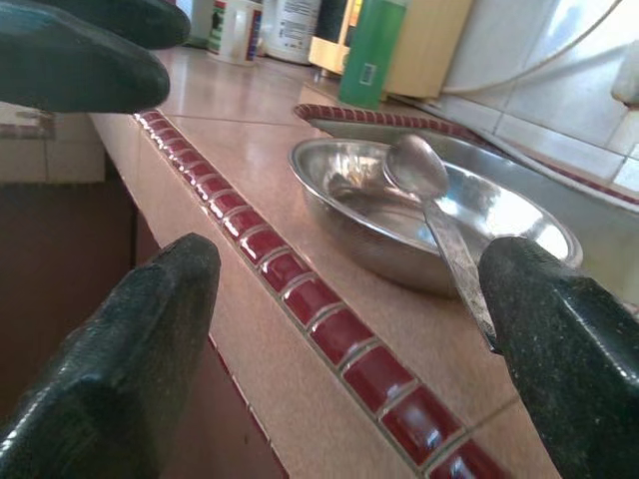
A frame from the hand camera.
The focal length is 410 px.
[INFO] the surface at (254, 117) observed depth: 14 in.
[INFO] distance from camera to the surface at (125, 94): 5 in.
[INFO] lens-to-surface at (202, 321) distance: 3 in.
